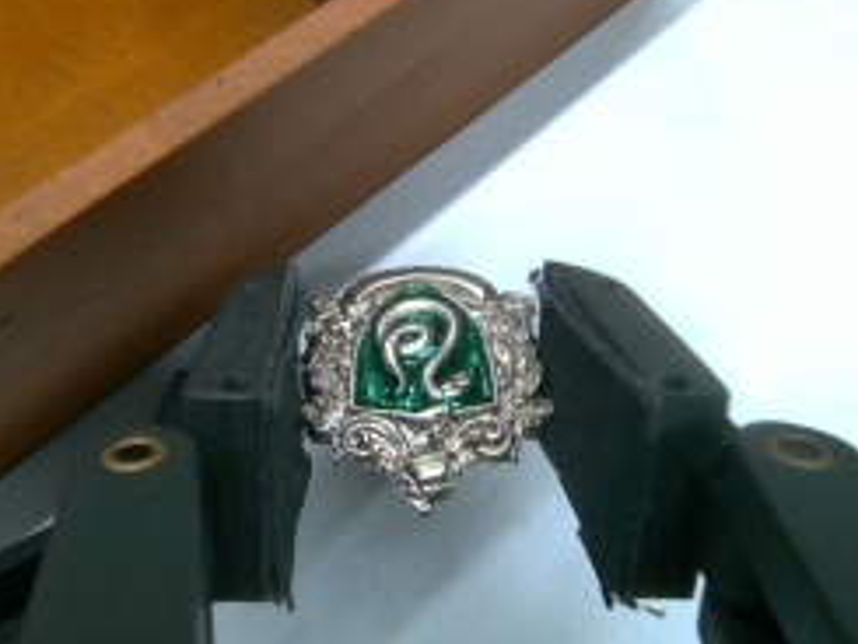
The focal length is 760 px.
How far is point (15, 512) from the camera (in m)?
0.125
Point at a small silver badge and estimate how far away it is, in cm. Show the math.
Position in the image: (425, 372)
Opposite edges: (407, 267), (439, 500)
Apparent size = √((439 - 407)² + (500 - 267)²) = 235 px
Physical size ≈ 2.9 cm
Distance from the camera = focal length · physical size / apparent size = 760 · 2.9 / 235 = 9.4 cm
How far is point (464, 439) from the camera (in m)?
0.083
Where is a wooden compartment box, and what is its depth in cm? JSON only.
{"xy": [127, 215], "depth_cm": 9.8}
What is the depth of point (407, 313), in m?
0.091
